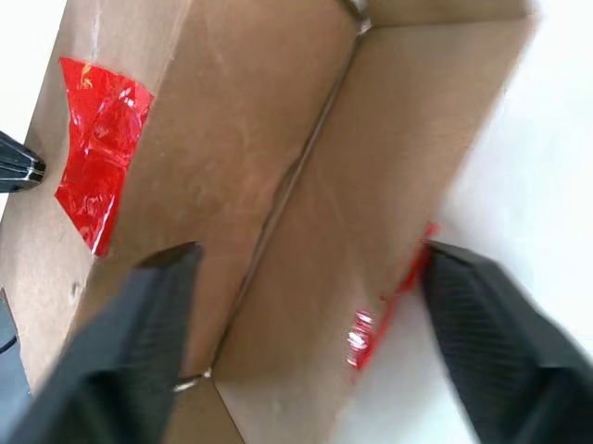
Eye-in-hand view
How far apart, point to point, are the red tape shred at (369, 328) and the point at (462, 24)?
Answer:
80mm or so.
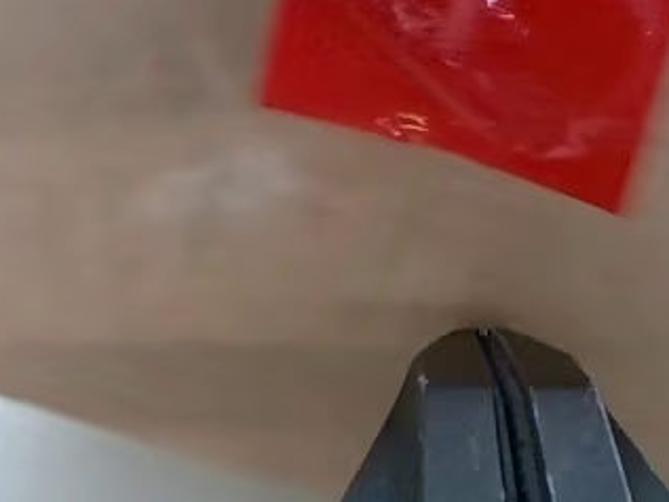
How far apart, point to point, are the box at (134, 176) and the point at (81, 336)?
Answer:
20mm or so.
